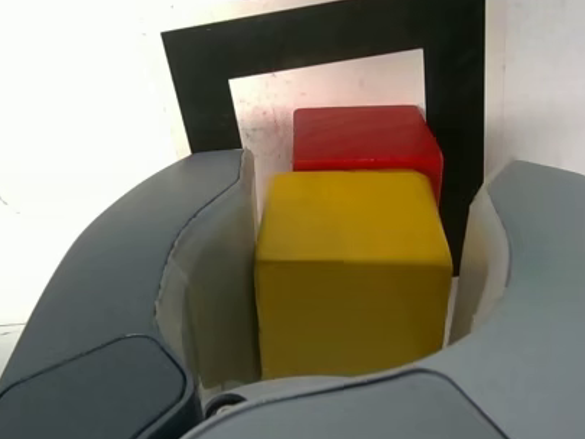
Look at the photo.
Q1. How far does pixel column 44, row 117 lie from the point of view of this shot? Roughly is fine. Answer in a sentence.
A1. Looking through the camera, pixel column 44, row 117 is about 19 centimeters away.

Q2. Please determine whether pixel column 23, row 256 is closer to the camera than pixel column 246, row 3. (yes/no)
A2. no

Q3. I want to know how far pixel column 127, row 84 is from pixel column 194, row 101. Roughly is fine. Answer in a sentence.
A3. Pixel column 194, row 101 lies at a distance from pixel column 127, row 84 of about 2 centimeters.

Q4. What's the distance from my viewpoint to pixel column 194, row 101? Roughly is fine. Answer in a sentence.
A4. The distance from the camera to pixel column 194, row 101 is 18 centimeters.

Q5. Measure how far pixel column 44, row 117 and pixel column 246, row 3 are from each other. Roughly is fine. Answer in a sentence.
A5. Taking depth into account, pixel column 44, row 117 and pixel column 246, row 3 are 8 centimeters apart.

Q6. how about pixel column 127, row 84, is it farther than 30 centimeters from the camera
(yes/no)
A6. no

Q7. Depth of pixel column 133, row 119 from the viewer? Roughly is fine. Answer in a sentence.
A7. Measured from the camera, pixel column 133, row 119 is 19 centimeters away.

Q8. What's the distance to pixel column 122, row 130 from the camera position? Roughly is fine. Answer in a sentence.
A8. The photo places pixel column 122, row 130 at a depth of 19 centimeters.

